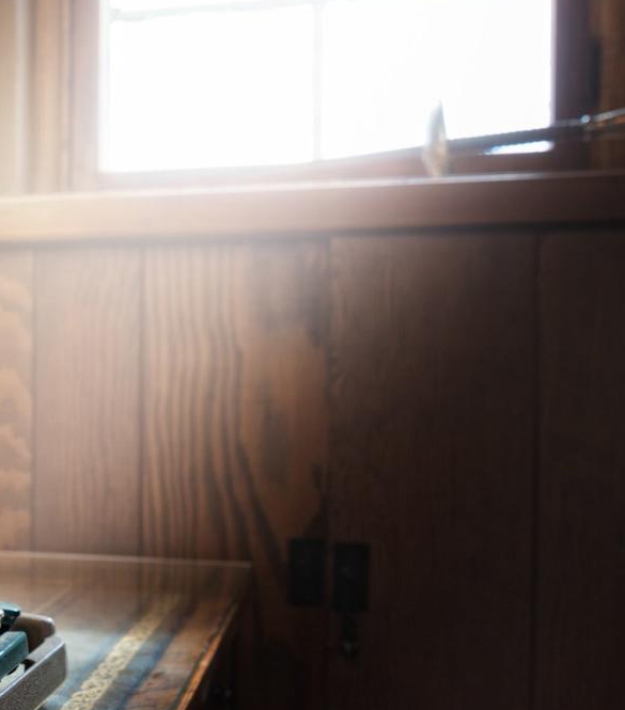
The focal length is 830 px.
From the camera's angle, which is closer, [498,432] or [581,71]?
[498,432]

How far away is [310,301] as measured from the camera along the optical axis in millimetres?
1178

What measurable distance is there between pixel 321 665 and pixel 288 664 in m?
0.05

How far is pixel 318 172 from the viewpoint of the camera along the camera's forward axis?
1440 millimetres

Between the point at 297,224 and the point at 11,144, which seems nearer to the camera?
the point at 297,224

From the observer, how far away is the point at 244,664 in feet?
3.75

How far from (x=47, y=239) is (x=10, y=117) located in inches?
13.3

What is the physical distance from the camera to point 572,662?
1.08 meters

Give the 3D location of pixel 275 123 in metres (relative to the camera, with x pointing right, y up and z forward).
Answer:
(-0.07, 0.41, 1.51)

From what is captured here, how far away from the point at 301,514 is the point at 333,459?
94 millimetres

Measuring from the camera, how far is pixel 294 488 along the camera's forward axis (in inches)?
45.8

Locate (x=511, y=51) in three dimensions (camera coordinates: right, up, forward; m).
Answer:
(0.33, 0.50, 1.46)

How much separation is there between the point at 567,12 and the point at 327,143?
1.41 ft

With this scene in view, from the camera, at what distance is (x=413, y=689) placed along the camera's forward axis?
3.62 feet

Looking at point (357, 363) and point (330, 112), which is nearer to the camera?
point (357, 363)

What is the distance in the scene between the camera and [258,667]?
114 cm

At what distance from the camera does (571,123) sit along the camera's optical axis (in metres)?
1.31

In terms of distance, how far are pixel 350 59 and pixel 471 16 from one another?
210 mm

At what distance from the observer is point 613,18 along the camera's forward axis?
4.54 ft

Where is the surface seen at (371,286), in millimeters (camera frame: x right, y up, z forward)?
(78, 91, 1146)

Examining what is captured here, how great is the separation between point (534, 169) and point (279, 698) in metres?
0.90
